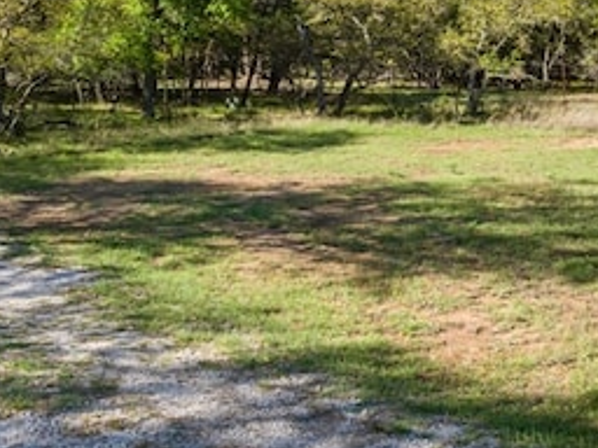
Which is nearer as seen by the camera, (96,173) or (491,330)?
(491,330)

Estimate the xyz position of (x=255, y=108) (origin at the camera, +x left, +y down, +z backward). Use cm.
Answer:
(164, -468, -3273)

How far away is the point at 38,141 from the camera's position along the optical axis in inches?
876

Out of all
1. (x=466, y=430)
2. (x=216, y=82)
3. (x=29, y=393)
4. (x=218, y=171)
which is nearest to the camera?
(x=466, y=430)

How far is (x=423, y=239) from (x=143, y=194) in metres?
5.53

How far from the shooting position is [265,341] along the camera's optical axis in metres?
6.42

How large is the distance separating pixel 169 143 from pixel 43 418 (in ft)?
54.8

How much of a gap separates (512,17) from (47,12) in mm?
14589

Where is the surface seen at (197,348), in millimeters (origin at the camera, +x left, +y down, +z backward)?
(700, 890, -6344)

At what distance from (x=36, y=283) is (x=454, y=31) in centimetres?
2212

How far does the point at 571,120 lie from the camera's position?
22.7 metres

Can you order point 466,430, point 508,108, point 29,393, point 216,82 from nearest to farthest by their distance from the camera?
point 466,430
point 29,393
point 508,108
point 216,82

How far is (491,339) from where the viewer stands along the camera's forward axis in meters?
6.18

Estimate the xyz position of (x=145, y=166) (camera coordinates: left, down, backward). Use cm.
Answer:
(299, -122, -1713)

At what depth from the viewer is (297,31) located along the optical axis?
3245 centimetres

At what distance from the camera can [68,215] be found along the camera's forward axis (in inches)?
468

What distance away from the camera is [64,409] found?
5.37 meters

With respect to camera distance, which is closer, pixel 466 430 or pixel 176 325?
pixel 466 430

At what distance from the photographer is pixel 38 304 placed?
303 inches

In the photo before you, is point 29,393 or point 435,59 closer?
point 29,393

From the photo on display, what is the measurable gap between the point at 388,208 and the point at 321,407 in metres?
6.76

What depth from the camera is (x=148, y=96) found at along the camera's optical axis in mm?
28238

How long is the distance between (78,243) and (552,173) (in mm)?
8387
